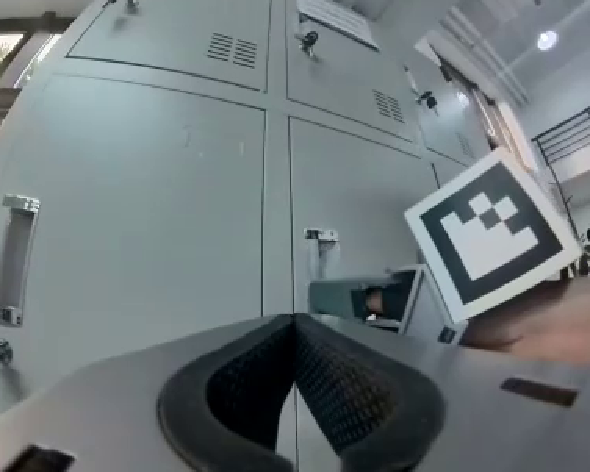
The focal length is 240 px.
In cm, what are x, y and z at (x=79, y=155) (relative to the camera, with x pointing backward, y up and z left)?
(-16.4, 6.9, 20.0)

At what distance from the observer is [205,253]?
200 mm

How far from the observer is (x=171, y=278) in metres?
0.184

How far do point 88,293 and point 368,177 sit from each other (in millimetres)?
332

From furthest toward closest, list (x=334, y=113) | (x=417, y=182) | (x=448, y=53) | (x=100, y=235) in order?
(x=448, y=53)
(x=417, y=182)
(x=334, y=113)
(x=100, y=235)

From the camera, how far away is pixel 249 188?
0.232 metres

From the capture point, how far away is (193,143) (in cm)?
21.6

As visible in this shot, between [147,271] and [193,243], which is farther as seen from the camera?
[193,243]

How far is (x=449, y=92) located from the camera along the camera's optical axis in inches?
22.47

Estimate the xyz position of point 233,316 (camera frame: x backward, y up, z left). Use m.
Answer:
(-0.199, -0.070, 0.052)

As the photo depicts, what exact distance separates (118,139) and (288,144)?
0.183m

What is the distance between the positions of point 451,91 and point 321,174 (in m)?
0.679

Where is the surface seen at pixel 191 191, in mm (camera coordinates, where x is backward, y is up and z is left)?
(-206, 40, 96)

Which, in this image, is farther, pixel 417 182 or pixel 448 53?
pixel 448 53

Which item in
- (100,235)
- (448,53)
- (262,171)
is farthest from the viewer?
(448,53)

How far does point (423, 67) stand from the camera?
53.3 cm

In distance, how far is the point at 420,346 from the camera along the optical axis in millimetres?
79

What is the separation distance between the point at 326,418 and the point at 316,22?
23.02 inches

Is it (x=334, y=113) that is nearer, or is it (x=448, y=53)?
(x=334, y=113)

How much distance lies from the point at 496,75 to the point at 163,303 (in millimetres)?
6309

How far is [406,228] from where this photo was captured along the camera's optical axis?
31.3cm

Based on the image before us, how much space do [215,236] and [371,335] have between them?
159 mm

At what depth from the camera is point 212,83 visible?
0.239 metres
